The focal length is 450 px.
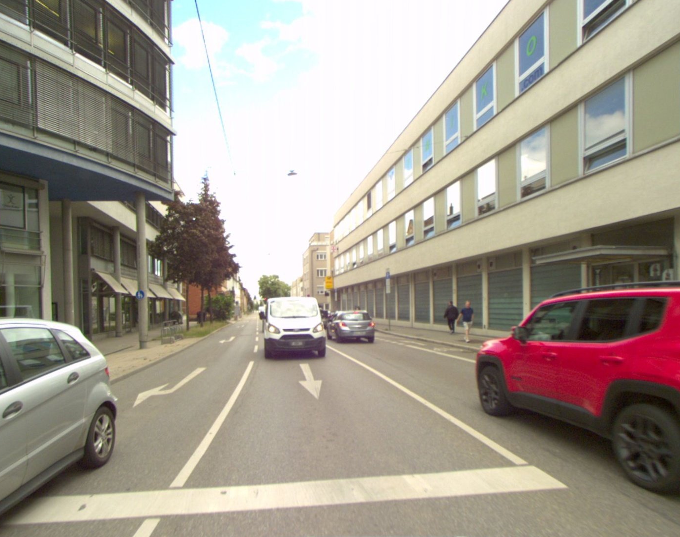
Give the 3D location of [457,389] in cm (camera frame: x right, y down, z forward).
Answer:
(226, 240, 876)

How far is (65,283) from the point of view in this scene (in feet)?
79.6

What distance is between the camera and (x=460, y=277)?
24595 mm

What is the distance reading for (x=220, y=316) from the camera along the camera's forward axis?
51.2m

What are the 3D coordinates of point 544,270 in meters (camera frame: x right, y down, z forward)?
(7.65, 0.16, 17.60)

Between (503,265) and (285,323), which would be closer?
(285,323)

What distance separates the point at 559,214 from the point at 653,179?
353 cm

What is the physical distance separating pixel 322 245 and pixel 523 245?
5650 cm

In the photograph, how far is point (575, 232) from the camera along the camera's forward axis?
14606 millimetres

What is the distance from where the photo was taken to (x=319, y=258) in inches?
3108

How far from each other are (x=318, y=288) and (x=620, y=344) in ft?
225

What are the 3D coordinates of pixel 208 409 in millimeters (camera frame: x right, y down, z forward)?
(-2345, 2478, 7522)

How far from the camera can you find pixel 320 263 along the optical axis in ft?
241

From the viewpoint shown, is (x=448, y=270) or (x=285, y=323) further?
(x=448, y=270)

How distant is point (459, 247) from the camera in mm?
22603

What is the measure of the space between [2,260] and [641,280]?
870 inches

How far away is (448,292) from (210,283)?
20737mm

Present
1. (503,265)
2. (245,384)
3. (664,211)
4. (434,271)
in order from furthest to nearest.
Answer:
(434,271)
(503,265)
(664,211)
(245,384)

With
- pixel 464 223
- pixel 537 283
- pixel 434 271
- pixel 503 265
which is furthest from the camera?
pixel 434 271

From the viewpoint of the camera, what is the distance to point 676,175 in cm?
1130

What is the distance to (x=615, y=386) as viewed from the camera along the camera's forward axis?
3.91 m

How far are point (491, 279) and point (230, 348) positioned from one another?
12402 millimetres

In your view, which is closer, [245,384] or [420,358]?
[245,384]
